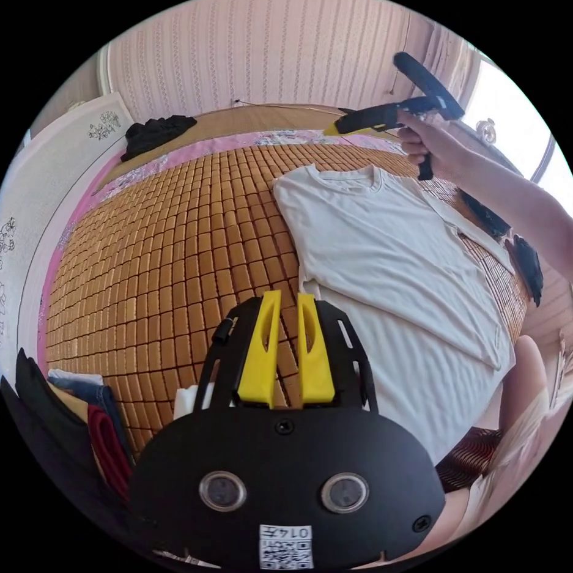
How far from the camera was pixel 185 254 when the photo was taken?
9.39 inches

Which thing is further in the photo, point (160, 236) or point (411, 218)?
point (411, 218)

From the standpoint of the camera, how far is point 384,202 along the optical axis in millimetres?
319

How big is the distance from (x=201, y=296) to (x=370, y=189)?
399 mm

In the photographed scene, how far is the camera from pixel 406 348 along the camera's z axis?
190 mm

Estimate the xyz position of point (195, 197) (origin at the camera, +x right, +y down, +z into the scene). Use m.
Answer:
(-0.185, -0.182, 0.297)

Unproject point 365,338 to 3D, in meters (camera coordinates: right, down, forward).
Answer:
(0.098, 0.064, 0.196)

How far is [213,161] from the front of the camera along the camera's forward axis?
37.0cm

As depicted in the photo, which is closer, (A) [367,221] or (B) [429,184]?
(A) [367,221]

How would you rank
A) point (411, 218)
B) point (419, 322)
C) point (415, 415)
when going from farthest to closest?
1. point (411, 218)
2. point (419, 322)
3. point (415, 415)

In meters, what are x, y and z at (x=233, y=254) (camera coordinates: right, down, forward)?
(-0.077, -0.046, 0.240)

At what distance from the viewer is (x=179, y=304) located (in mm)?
203

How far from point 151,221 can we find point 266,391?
37.4 cm

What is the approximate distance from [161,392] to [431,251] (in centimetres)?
50.4

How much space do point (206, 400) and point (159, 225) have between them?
1.102 feet

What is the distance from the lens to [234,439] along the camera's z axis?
4.0 centimetres

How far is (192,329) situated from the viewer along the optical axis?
0.190 meters

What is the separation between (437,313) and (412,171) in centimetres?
56.1

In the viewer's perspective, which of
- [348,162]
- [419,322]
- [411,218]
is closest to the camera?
[419,322]

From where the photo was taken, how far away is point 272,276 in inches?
9.00

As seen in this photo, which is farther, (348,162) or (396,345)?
(348,162)

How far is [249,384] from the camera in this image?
63 millimetres

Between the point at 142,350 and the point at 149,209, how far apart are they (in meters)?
0.297
